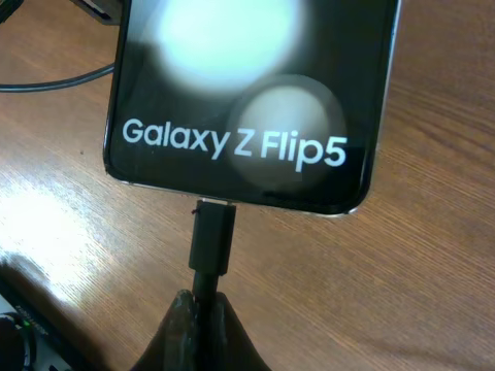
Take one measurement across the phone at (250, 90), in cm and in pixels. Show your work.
Real span: about 6.6 cm
Opposite edges: (115, 71), (381, 110)
Span in the image = sqrt((381 - 115)^2 + (110 - 71)^2) = 269 px
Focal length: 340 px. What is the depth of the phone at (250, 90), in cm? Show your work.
Distance = focal length * real span / span in the image = 340 * 6.6 / 269 = 8.3 cm
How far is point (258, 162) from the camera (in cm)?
8.2
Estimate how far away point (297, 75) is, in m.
0.079
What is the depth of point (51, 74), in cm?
40.0
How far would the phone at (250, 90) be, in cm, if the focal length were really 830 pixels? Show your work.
Distance = focal length * real span / span in the image = 830 * 6.6 / 269 = 20.4 cm
